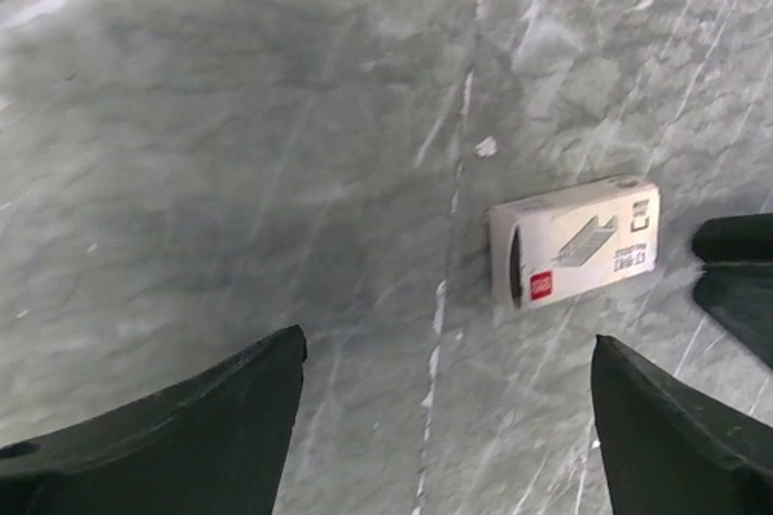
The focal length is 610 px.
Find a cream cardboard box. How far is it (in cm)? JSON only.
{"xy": [561, 245], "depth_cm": 18.5}
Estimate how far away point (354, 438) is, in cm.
19.3
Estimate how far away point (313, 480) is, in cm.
19.0
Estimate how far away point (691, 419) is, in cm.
9.0
